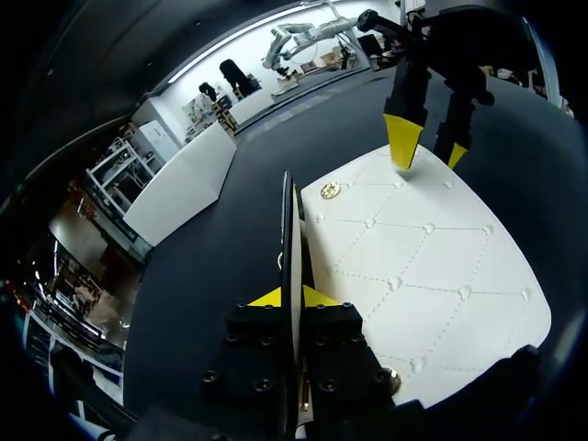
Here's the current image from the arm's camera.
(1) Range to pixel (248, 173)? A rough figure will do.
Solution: roughly 47 cm
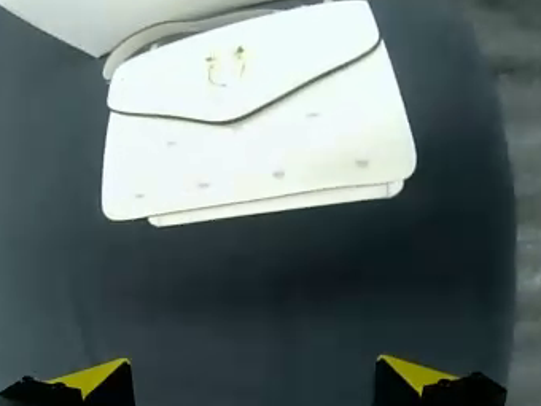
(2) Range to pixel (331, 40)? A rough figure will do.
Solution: roughly 18 cm
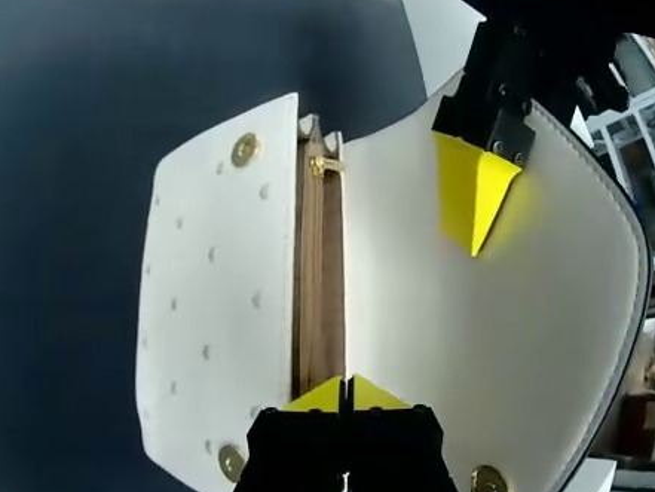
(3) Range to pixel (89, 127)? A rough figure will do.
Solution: roughly 21 cm
